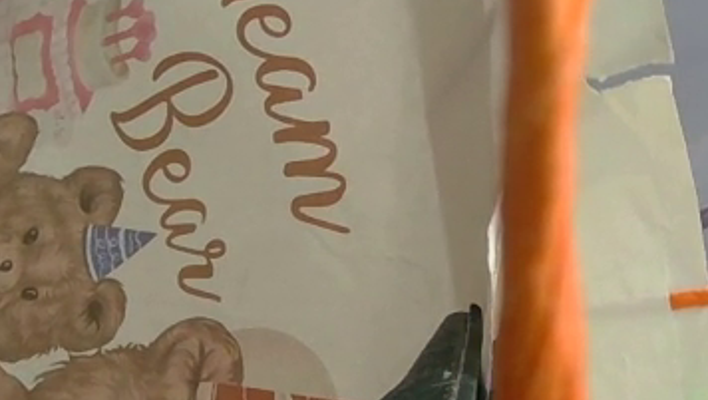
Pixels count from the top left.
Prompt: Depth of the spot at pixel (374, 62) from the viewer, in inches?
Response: 7.6

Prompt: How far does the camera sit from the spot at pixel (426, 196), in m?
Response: 0.181

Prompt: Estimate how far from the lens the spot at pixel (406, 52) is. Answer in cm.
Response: 19.1

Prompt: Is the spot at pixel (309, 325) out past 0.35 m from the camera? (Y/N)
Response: N

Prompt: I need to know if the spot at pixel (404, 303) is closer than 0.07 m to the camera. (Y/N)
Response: N

